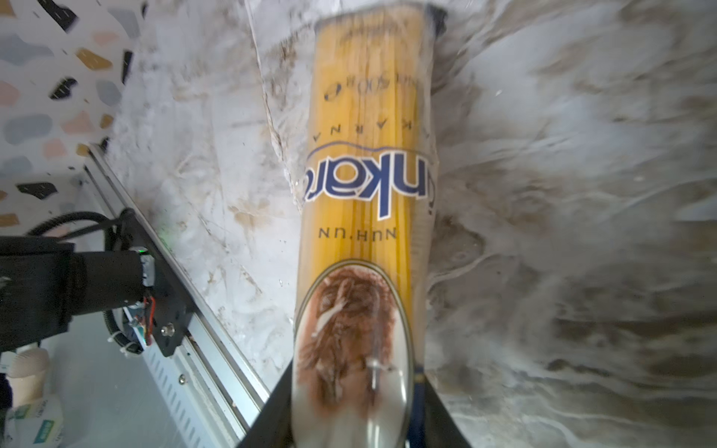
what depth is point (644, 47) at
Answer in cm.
11.8
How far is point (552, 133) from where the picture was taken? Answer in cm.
13.2
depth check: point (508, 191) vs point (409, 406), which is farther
point (508, 191)
